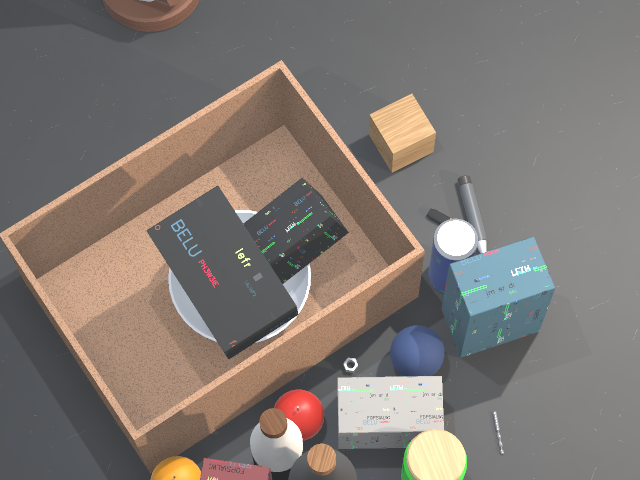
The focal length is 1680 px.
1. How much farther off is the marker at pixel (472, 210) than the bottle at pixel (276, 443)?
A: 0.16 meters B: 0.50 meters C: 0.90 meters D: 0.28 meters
D
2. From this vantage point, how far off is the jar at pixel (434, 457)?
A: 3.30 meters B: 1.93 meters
B
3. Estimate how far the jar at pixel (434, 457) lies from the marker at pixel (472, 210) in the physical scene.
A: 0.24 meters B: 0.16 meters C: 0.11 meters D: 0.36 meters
D
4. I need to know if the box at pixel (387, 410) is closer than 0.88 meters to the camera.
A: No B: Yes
A
